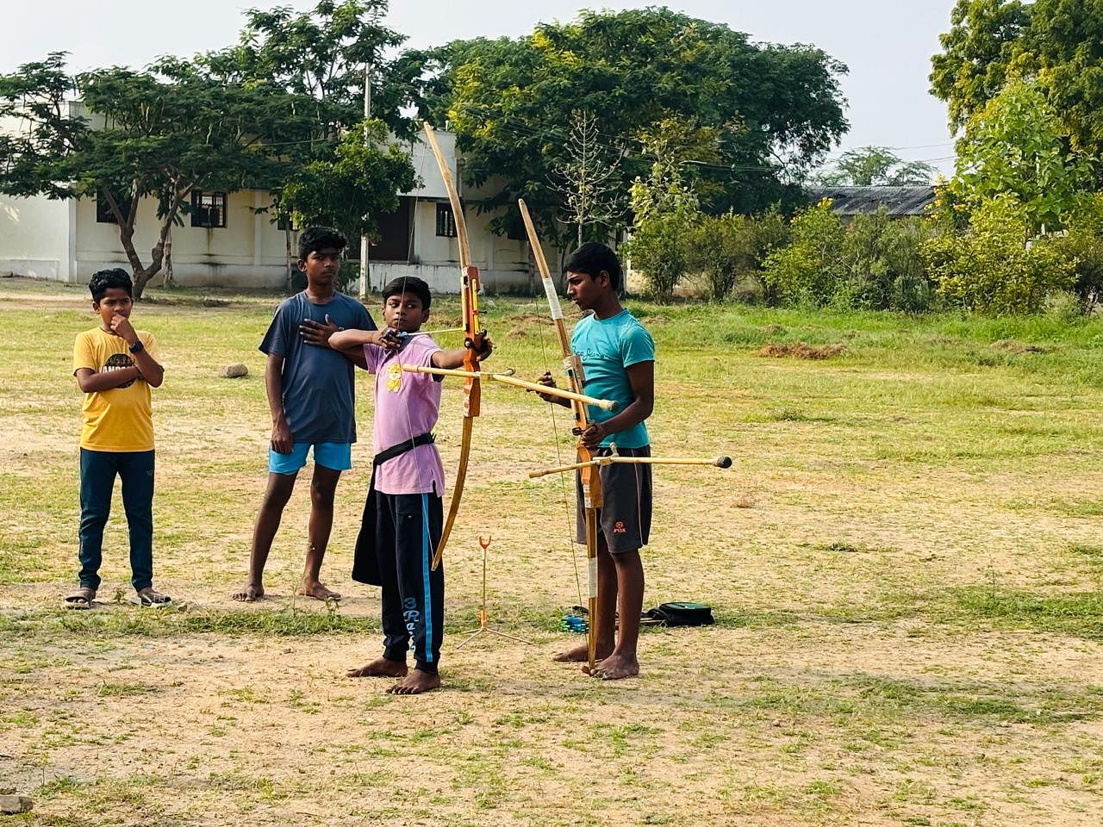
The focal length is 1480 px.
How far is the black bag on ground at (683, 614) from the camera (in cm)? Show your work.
Edge pixels: (643, 614), (713, 614)
Actual size: about 33.9 cm
Size in the image = 713 - 643 = 70 px
Depth = focal length * actual size / size in the image = 1480 * 33.9 / 70 = 716.7 cm
